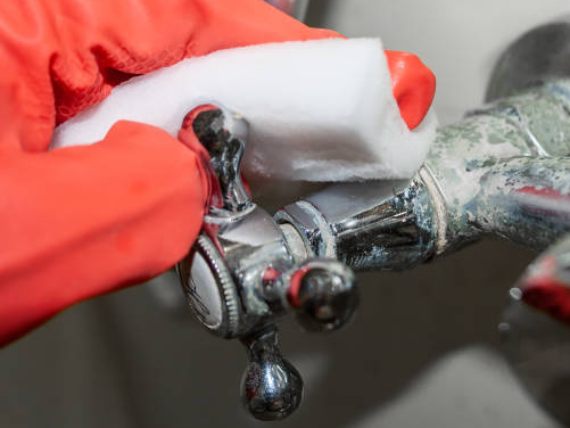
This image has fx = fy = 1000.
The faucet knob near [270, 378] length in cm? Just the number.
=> 2.1
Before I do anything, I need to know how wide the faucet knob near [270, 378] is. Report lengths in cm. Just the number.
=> 1.4
